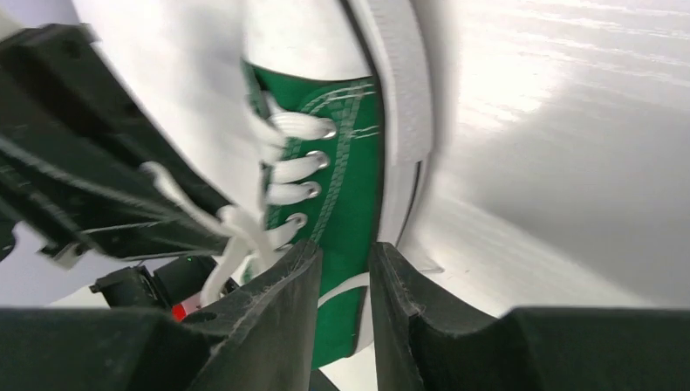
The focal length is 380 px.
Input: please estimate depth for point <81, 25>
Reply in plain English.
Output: About 16.8 cm.
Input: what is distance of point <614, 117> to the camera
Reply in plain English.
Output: Roughly 11.3 cm from the viewpoint.
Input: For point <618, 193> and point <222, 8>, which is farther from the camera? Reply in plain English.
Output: Point <222, 8> is deeper.
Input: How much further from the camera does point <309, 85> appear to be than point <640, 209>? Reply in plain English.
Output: The gap is 3.5 cm.
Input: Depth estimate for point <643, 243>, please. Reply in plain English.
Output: It's roughly 12.1 cm from the lens.
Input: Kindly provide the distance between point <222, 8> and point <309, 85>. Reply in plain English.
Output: I get 14.5 cm.
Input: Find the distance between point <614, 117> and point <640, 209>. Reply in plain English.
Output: About 3.1 cm apart.
